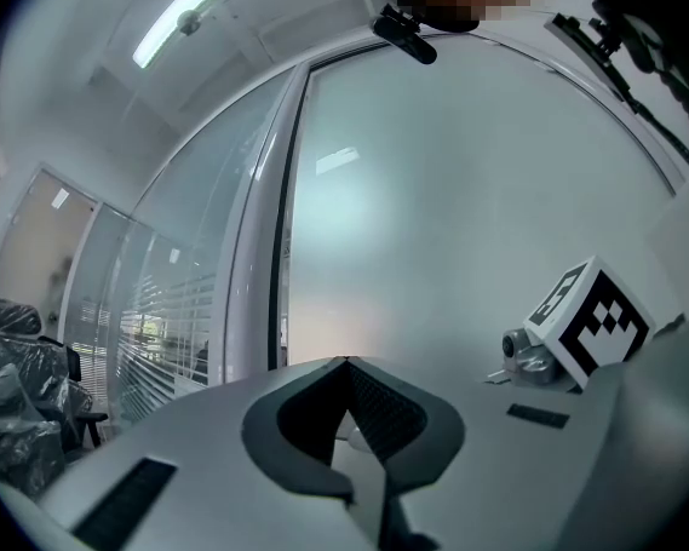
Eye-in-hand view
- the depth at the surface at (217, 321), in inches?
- 8.3 in.
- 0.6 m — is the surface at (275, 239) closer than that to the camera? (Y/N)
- Y.
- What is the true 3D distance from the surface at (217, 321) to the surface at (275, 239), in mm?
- 142 mm.
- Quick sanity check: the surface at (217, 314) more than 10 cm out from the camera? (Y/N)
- Y.
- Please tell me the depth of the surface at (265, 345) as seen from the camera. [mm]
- 208 mm.
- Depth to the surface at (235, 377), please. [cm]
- 18.0 cm.
